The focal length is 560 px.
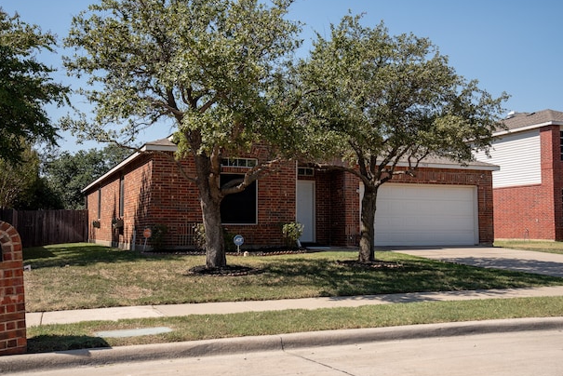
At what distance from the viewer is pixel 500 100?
13626 mm

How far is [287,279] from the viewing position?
12.1 meters

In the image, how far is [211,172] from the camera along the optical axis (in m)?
12.9

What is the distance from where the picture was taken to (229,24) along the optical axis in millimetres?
11018

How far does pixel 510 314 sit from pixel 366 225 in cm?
596

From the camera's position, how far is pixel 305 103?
36.8 feet

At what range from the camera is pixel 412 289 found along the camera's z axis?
37.7ft

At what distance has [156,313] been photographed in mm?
8835

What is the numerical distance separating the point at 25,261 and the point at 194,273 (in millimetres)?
6313

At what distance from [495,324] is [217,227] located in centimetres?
653

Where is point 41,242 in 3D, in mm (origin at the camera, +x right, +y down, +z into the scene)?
(-11105, 2517, 25909)

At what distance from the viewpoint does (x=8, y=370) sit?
587cm

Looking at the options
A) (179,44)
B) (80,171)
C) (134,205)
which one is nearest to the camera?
(179,44)

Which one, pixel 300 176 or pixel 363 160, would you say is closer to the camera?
pixel 363 160

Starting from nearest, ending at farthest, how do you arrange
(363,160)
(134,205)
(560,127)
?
(363,160), (134,205), (560,127)

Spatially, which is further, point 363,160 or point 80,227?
point 80,227

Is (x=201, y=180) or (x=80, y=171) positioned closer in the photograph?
(x=201, y=180)

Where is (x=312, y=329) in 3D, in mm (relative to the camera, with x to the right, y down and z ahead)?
(414, 1914, 7571)

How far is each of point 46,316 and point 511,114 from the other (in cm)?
3086

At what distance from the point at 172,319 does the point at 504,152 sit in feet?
84.6

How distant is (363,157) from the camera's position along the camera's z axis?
14423 millimetres

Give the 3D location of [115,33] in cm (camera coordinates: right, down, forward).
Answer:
(-340, -318, 1147)

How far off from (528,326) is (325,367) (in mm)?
3925
